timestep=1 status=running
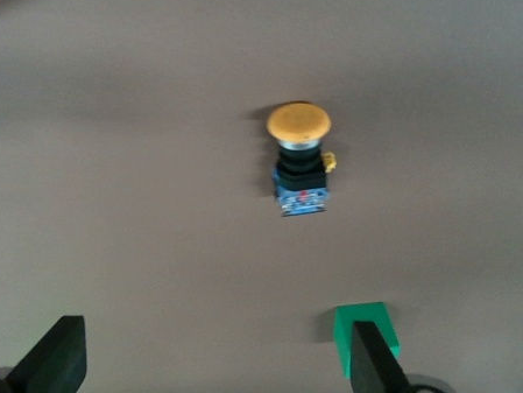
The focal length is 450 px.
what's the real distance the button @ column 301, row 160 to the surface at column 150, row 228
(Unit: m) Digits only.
0.140

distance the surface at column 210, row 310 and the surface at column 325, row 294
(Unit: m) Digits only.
0.112

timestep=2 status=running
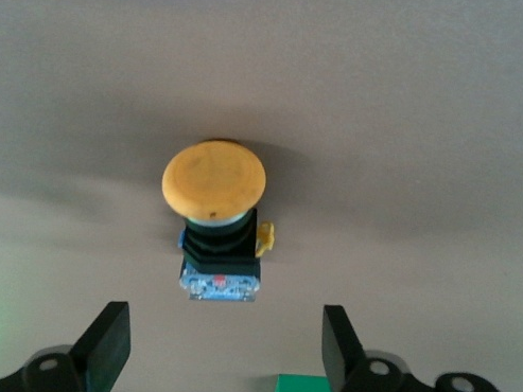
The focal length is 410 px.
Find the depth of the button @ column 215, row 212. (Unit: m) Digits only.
0.143

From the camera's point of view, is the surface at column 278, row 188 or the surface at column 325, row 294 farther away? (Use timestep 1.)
surface at column 325, row 294

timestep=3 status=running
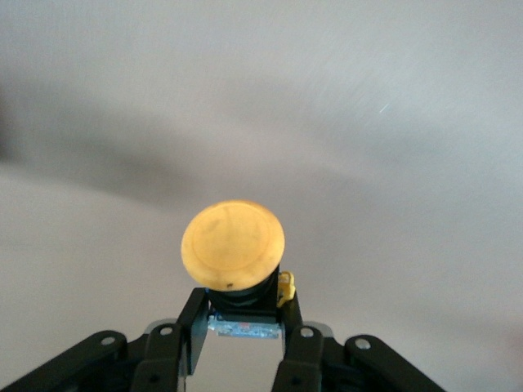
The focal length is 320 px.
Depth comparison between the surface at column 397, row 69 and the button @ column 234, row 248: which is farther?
surface at column 397, row 69

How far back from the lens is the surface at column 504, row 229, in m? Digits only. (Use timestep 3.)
0.346

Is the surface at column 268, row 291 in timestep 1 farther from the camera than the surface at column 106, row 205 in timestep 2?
Yes

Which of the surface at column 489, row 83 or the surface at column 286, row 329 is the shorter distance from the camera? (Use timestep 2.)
surface at column 489, row 83

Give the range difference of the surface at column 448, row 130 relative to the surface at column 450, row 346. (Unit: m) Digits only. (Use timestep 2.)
-0.132

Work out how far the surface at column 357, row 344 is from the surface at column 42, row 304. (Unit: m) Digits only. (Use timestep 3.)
0.320

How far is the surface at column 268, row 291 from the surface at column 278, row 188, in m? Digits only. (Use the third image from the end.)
0.145

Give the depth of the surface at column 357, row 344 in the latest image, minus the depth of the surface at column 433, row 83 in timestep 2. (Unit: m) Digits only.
-0.036

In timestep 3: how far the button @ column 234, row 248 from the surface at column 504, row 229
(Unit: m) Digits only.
0.361

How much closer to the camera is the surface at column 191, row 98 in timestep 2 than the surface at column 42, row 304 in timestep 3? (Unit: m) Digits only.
0.153

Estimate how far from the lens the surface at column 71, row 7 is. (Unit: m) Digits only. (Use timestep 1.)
0.242

